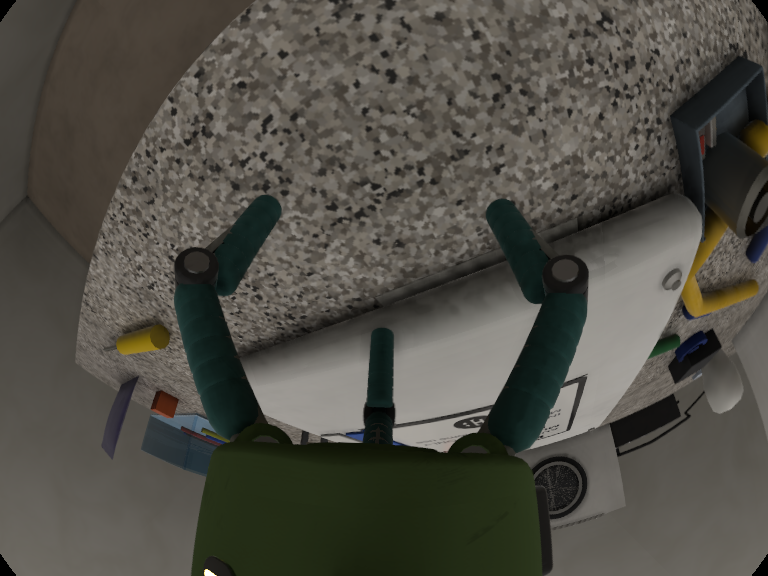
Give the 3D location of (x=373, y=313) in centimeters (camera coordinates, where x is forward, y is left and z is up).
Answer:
(21.2, 0.8, -1.9)

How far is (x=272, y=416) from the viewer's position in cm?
33.5

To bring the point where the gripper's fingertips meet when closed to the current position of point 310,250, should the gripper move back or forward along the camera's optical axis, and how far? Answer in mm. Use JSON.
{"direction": "forward", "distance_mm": 55}

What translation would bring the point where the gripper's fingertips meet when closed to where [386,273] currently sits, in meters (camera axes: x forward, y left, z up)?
(0.070, -0.002, -0.003)

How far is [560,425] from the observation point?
41.7cm

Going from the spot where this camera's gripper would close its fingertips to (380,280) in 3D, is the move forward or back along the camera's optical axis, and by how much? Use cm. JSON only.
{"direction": "forward", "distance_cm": 7.5}

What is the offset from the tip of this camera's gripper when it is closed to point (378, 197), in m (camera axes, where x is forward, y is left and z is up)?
(0.025, 0.003, 0.038)

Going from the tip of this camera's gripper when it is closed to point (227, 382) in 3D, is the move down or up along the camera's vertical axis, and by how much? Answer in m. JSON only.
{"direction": "down", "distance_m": 0.035}

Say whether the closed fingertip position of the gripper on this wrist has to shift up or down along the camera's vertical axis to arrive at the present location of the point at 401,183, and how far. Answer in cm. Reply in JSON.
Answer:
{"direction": "up", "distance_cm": 4.5}

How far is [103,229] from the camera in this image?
158 mm

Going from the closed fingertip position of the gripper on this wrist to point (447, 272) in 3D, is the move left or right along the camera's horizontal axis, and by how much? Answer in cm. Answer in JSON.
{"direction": "right", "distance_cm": 4.5}

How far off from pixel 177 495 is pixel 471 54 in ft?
7.721

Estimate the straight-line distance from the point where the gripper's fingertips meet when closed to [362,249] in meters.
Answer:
0.057

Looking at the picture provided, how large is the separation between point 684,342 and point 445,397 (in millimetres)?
516

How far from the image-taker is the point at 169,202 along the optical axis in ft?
0.489

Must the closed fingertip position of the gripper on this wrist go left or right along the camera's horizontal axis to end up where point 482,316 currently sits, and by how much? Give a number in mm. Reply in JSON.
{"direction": "right", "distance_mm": 62}

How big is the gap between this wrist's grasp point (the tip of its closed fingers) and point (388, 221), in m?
0.047

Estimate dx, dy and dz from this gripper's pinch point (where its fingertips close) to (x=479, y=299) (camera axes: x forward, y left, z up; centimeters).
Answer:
(3.9, -6.0, -2.0)

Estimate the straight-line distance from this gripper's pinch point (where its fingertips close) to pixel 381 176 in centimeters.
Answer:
5.0

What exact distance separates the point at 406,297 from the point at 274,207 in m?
0.133
